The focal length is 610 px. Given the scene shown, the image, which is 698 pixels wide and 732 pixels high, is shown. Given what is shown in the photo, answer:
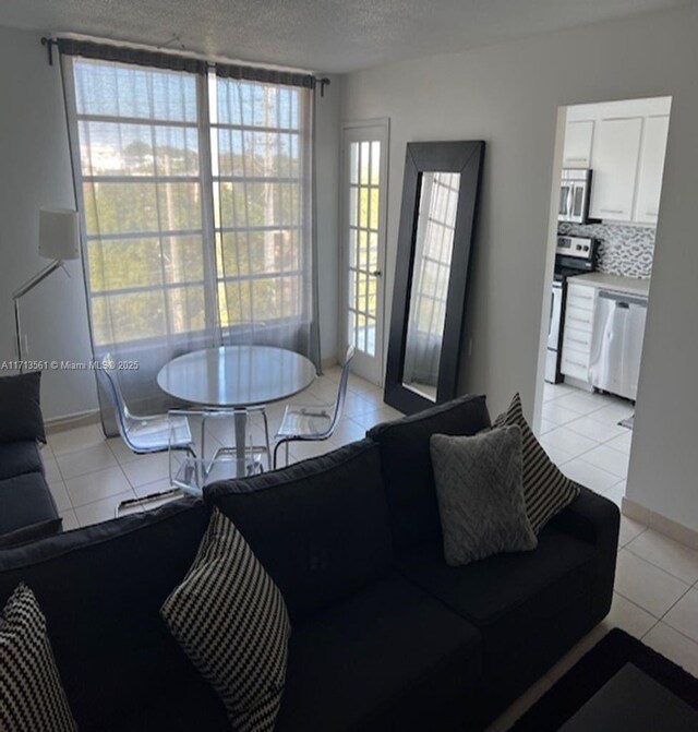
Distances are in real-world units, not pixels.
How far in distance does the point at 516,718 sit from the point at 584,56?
122 inches

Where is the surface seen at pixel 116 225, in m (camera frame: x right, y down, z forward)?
(-1.56, -0.94, 4.08)

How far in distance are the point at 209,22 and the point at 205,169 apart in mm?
1242

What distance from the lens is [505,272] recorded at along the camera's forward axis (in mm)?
3854

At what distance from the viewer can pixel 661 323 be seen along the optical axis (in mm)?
2965

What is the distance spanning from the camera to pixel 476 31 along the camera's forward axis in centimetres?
330

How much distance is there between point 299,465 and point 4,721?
1.06m

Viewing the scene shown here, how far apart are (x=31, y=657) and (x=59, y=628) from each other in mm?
181

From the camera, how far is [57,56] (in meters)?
3.68

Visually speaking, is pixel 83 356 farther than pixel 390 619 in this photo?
Yes

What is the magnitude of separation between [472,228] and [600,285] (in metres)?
1.42

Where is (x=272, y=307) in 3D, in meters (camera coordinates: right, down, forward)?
(-0.63, -0.49, 5.03)

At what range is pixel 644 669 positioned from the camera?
226 centimetres

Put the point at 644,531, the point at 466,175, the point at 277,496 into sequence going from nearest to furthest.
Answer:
the point at 277,496 → the point at 644,531 → the point at 466,175

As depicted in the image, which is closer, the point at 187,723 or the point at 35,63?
the point at 187,723

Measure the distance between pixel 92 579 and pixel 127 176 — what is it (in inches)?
126

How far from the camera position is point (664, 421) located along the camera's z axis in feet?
9.99

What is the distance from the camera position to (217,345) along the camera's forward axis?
4.74 m

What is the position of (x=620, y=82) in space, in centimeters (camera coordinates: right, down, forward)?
(135, -141, 303)

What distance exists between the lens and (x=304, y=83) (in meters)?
4.69

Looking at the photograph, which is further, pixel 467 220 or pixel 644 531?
pixel 467 220

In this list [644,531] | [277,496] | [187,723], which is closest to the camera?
[187,723]

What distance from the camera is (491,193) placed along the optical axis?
3854 mm
